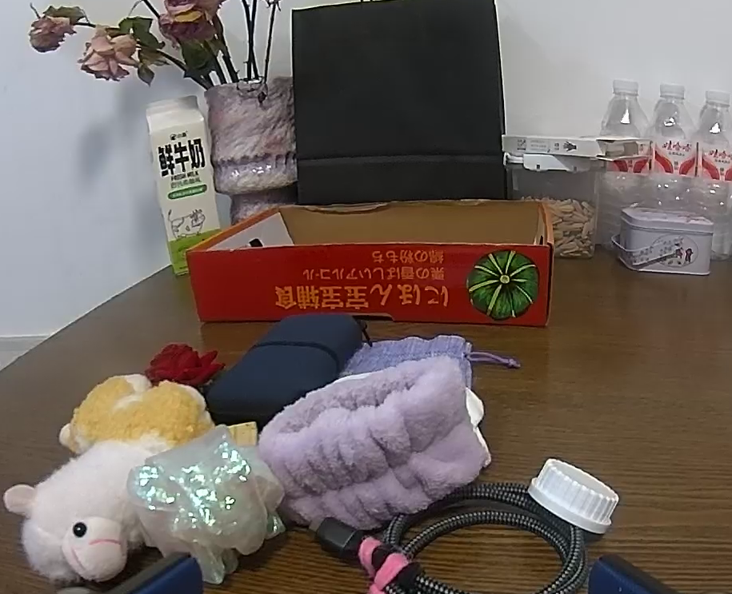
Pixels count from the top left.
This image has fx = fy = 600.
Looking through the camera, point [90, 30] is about 89 centimetres away.
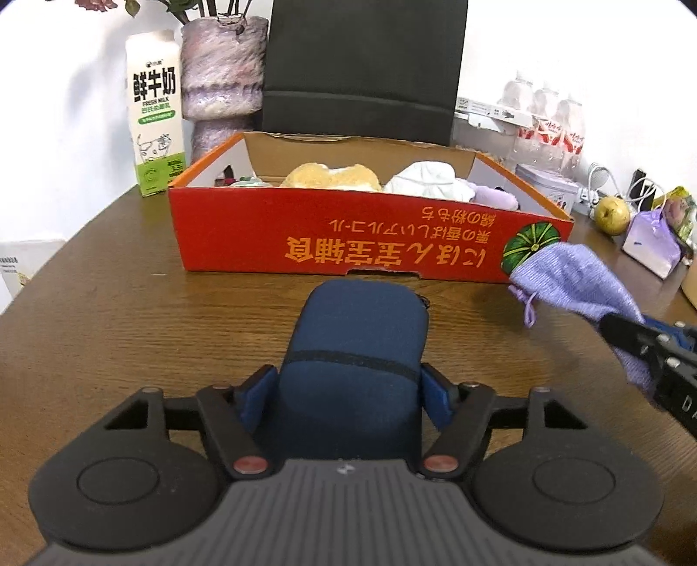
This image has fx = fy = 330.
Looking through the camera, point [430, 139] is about 40 centimetres away.
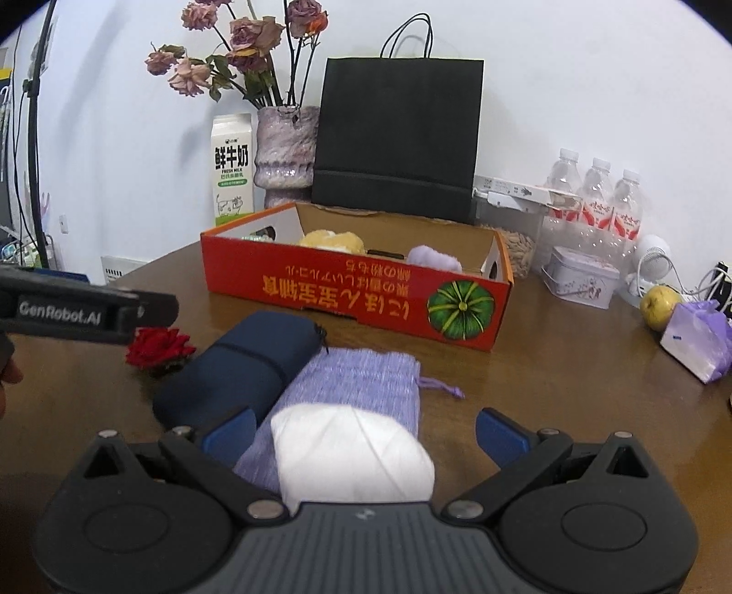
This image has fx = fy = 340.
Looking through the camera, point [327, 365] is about 26 centimetres away.
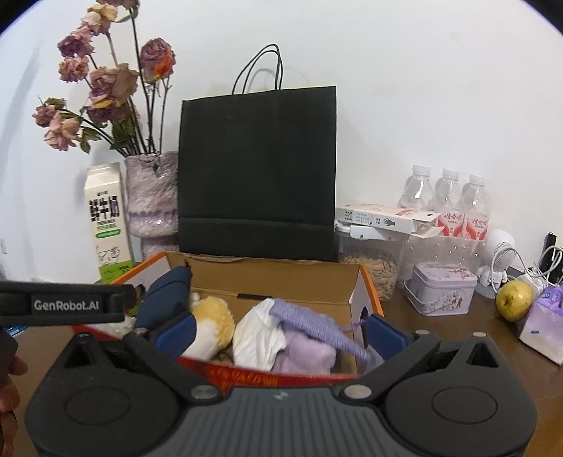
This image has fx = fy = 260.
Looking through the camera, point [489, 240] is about 39 centimetres away.
